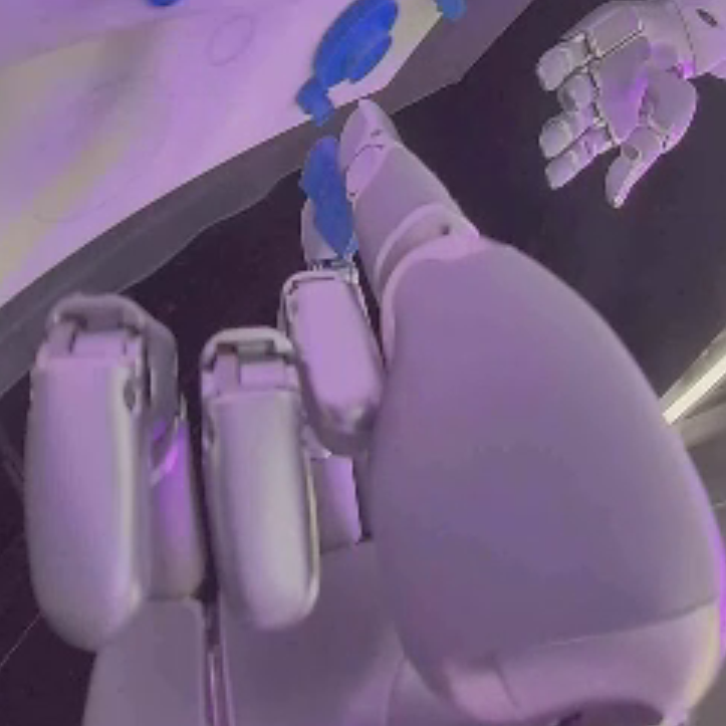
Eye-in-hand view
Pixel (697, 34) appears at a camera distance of 17.7 centimetres.
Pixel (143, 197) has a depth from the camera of 18.4 centimetres.
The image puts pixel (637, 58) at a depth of 20.5 centimetres.
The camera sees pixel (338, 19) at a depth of 18.5 centimetres.
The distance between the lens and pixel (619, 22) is 20.0 centimetres.
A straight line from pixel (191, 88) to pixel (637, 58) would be 28.1 centimetres long.
